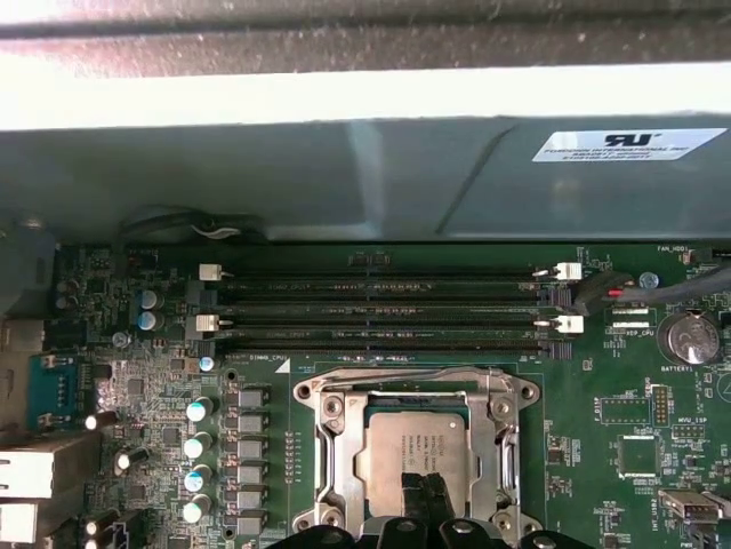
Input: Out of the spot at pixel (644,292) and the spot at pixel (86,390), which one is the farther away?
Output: spot at pixel (86,390)
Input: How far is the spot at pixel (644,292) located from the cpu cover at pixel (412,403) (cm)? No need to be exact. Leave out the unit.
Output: 9
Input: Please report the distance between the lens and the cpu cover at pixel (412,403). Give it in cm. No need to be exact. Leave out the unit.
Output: 19
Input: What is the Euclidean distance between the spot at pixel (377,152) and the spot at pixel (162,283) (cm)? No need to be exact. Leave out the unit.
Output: 14
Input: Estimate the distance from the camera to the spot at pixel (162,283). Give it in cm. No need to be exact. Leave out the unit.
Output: 20
